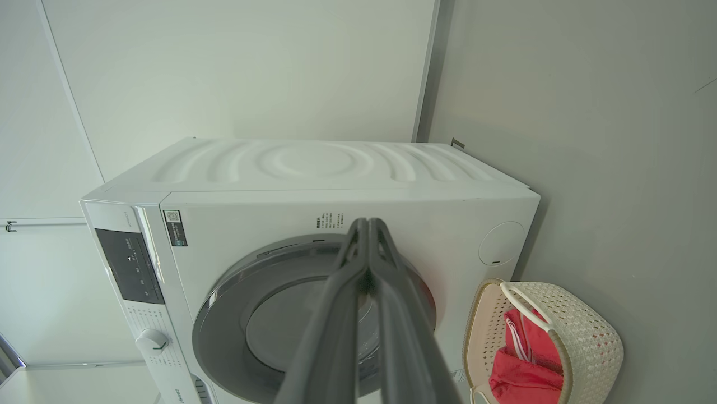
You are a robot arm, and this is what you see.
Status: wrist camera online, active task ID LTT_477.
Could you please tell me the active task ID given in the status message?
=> The active task ID is LTT_477.
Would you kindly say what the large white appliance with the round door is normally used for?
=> It is normally used for washing clothes.
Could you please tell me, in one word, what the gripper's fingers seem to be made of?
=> Plastic
Q: distance between the spot at pixel x=539, y=100 and the basket at x=594, y=337, in m? Leave out the unit.
=> 0.361
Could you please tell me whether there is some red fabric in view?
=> Yes, there is some red fabric in view.
